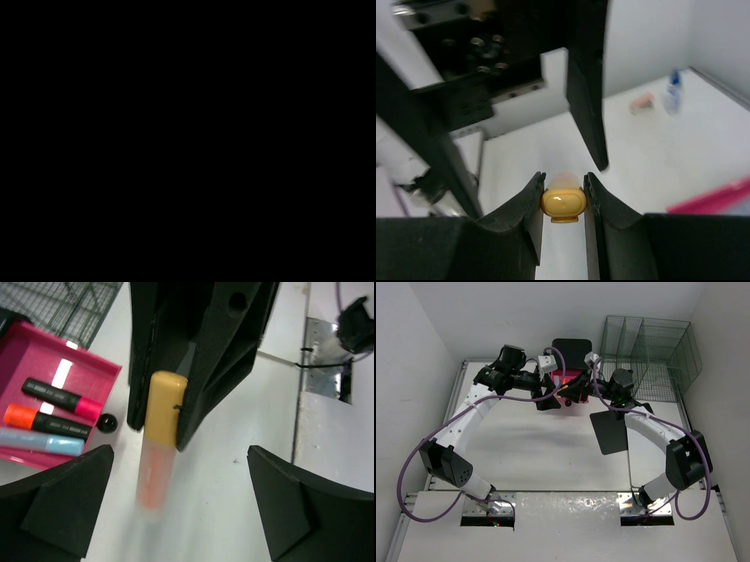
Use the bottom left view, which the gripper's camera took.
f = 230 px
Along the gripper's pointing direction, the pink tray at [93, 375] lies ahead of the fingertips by 19 centimetres.
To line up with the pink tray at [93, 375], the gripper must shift left.
